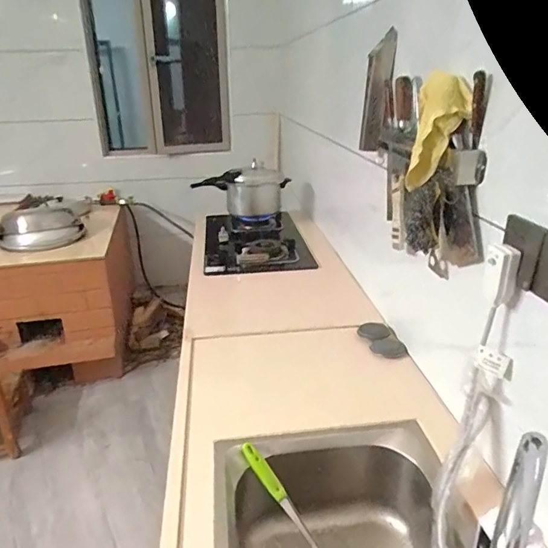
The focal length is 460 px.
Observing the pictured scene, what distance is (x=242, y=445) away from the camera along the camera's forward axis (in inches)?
33.52

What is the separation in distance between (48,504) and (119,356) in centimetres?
76.3

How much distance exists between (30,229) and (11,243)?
0.351 feet

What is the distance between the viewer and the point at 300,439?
2.896 ft

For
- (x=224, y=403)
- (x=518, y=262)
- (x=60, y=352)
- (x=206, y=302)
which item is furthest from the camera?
(x=60, y=352)

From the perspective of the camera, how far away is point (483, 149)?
2.425ft

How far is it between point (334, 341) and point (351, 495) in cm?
38.5

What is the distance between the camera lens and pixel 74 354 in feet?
7.335

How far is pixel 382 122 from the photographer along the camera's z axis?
1.097 m

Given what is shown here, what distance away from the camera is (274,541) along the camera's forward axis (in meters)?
0.876

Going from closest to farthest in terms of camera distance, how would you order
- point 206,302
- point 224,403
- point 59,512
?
point 224,403 → point 206,302 → point 59,512

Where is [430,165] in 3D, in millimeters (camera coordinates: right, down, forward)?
(271, -189, 794)

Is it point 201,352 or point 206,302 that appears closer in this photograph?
point 201,352

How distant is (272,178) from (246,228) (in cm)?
25.7

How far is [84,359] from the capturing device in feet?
7.357

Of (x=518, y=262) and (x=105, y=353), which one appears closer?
(x=518, y=262)

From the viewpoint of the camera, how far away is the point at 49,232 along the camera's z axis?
2.266 m

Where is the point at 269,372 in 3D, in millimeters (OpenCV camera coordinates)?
(-12, 256, 1190)

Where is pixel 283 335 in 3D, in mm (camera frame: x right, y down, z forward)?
(26, 162, 1215)

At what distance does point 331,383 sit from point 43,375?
1.628 meters

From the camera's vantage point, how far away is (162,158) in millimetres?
2695

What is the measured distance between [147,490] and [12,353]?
92.6 centimetres

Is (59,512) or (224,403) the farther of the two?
(59,512)
